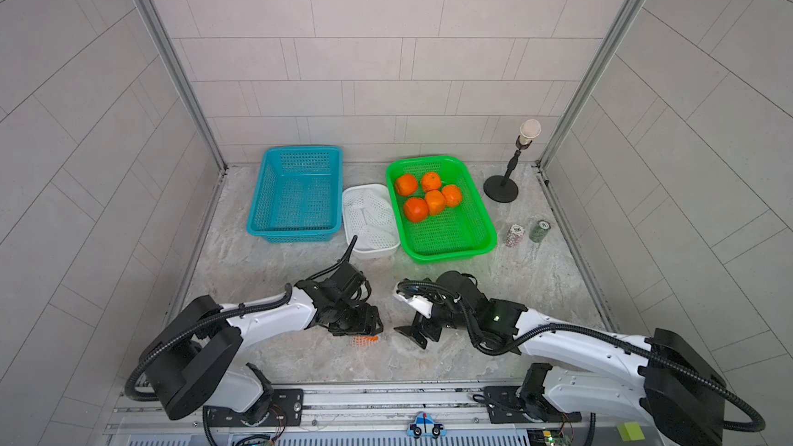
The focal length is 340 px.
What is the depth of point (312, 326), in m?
0.64
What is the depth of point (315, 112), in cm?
110.1
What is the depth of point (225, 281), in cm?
93.2
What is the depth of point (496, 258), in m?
0.98
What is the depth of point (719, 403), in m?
0.43
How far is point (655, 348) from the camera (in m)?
0.45
